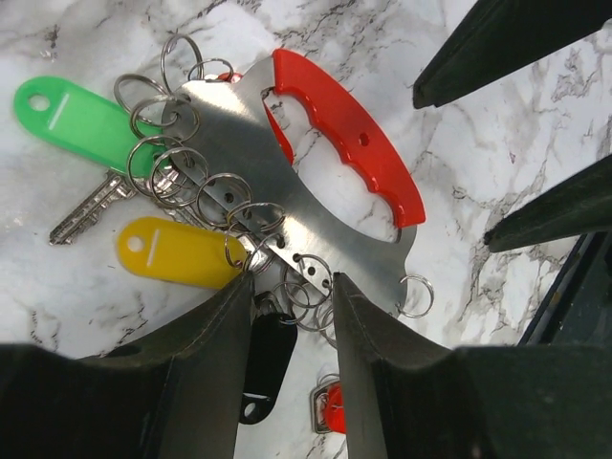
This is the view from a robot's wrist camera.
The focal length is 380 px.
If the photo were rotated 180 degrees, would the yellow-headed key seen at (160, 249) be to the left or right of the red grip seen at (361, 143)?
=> right
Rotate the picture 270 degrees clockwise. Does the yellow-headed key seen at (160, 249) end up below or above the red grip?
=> below
